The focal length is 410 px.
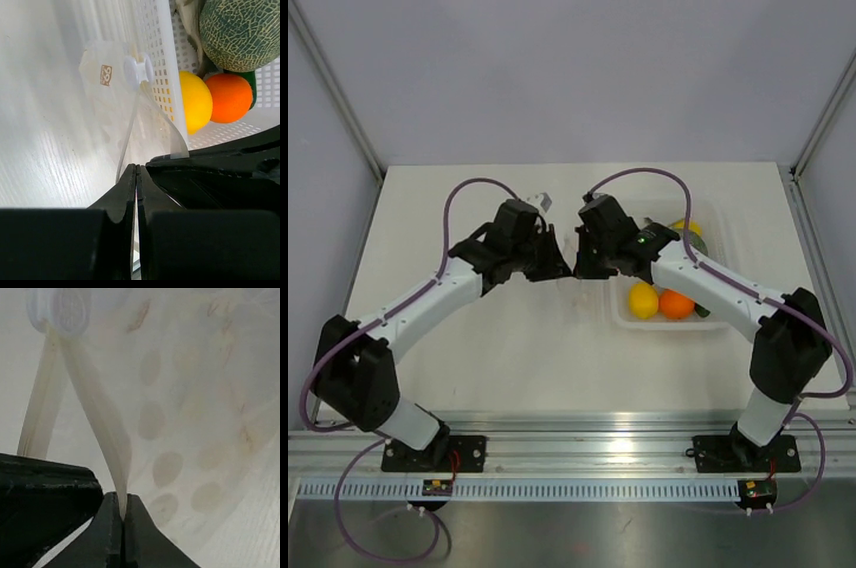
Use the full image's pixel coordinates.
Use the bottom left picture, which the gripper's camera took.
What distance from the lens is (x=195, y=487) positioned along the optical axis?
0.291 metres

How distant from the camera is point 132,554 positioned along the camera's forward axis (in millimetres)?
89

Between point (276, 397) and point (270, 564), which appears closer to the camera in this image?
point (276, 397)

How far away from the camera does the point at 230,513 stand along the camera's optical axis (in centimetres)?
29.4

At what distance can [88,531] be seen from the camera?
105 mm

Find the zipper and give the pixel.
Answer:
[95, 418]

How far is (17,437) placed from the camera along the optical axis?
13.73 inches

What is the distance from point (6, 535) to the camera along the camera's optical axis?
123 mm

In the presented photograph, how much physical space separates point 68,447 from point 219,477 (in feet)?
0.394

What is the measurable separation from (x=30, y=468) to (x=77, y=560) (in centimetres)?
5.2

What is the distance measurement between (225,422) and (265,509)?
0.222 feet

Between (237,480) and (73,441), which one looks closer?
(237,480)

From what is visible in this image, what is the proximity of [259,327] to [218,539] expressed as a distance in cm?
15.1

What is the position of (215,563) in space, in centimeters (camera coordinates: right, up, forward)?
(5.6, -10.1, 30.5)

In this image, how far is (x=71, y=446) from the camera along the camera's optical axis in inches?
12.83

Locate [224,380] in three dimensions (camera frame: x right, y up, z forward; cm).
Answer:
(5.5, 3.0, 27.4)

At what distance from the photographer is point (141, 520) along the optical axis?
0.369ft

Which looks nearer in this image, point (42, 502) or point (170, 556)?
point (170, 556)
